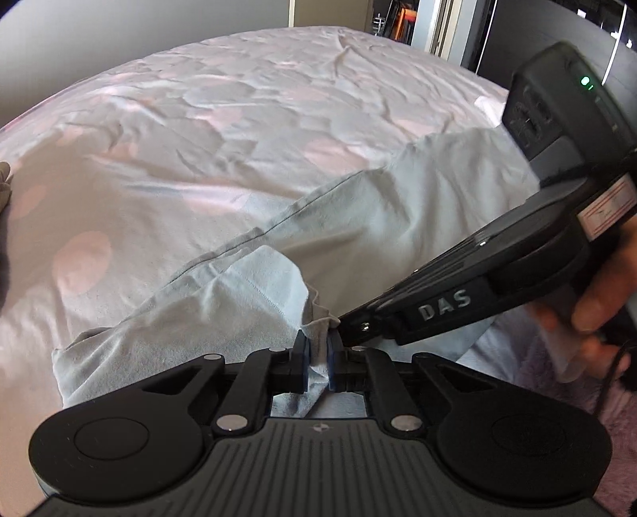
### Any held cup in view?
no

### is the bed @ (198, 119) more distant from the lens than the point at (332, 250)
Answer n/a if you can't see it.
yes

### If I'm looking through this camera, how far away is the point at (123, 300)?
7.7 inches

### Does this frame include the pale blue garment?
yes

